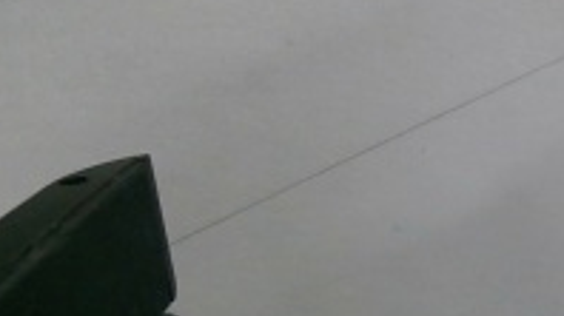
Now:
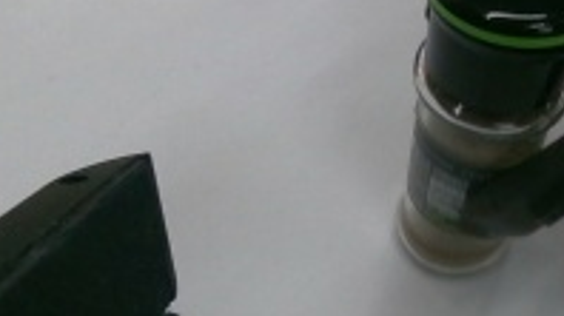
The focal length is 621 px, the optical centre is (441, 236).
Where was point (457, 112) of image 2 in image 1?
moved
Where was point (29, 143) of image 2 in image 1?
out of view
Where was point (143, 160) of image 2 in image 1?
on the gripper
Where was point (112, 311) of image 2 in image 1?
on the gripper
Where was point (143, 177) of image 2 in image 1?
on the gripper
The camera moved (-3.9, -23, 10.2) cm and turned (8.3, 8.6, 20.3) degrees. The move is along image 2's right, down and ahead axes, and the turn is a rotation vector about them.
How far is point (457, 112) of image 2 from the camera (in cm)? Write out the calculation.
Same point in image 1: it moved, so can't triangulate
Depth by eye ~ 15.3 cm
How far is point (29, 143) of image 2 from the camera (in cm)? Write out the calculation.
Same point in image 1: out of view, so can't triangulate
Depth by eye ~ 22.5 cm
